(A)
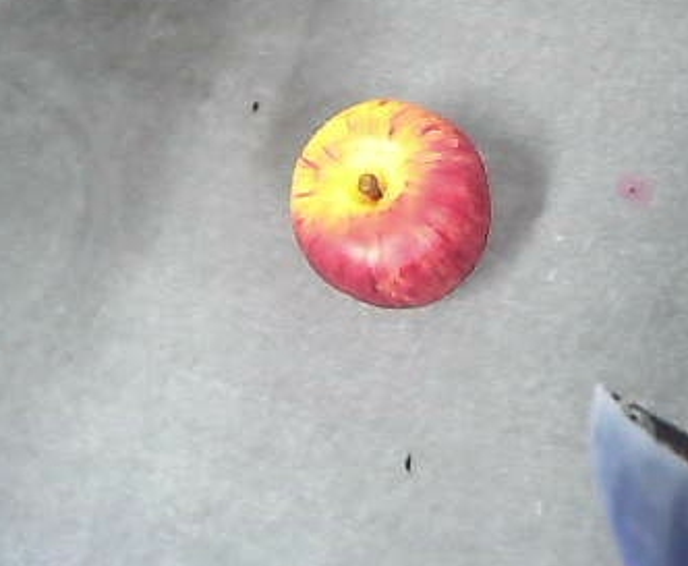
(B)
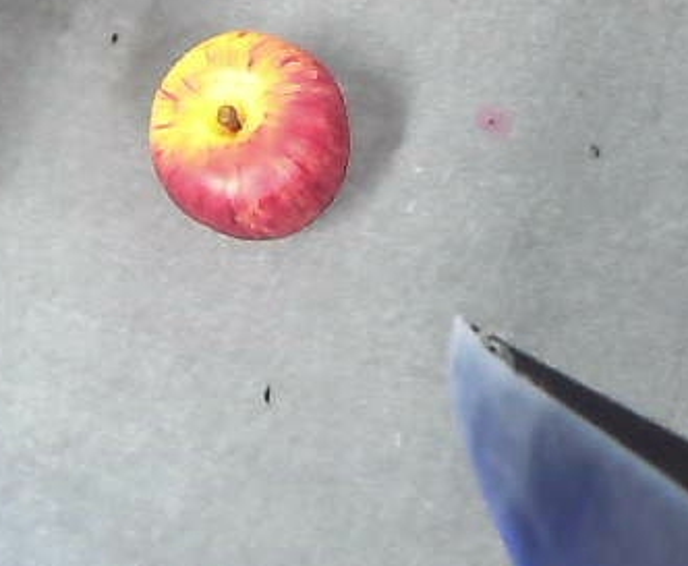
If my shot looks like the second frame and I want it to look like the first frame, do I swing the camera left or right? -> Left
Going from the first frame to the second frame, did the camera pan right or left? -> Right
